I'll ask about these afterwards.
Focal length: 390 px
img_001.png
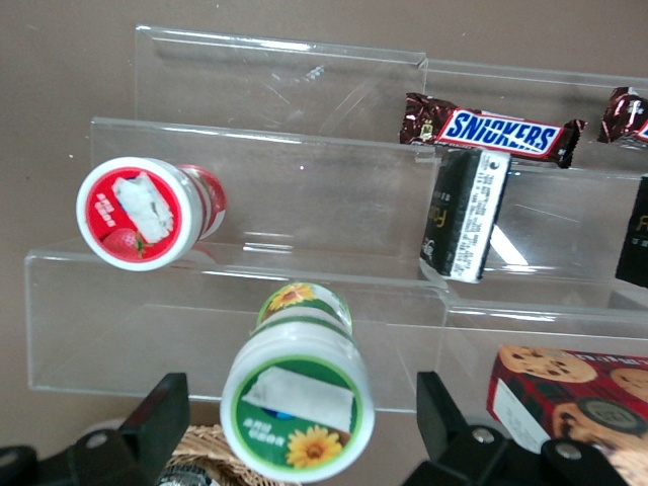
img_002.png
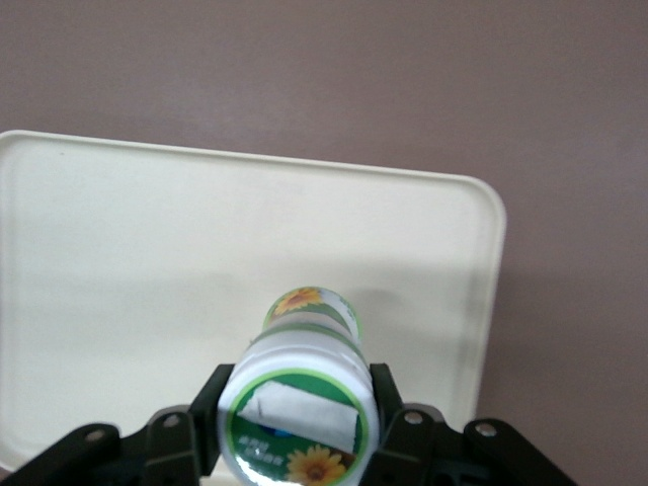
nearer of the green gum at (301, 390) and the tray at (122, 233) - The green gum
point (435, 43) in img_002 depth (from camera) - 28 cm
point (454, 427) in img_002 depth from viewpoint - 31 cm
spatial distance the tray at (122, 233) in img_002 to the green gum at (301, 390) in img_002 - 24 cm
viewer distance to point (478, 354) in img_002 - 30 cm
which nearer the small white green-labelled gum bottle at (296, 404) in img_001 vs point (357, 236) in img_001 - The small white green-labelled gum bottle at (296, 404) in img_001
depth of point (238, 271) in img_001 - 24 cm
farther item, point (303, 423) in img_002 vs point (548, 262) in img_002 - Point (548, 262) in img_002
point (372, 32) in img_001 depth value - 33 cm
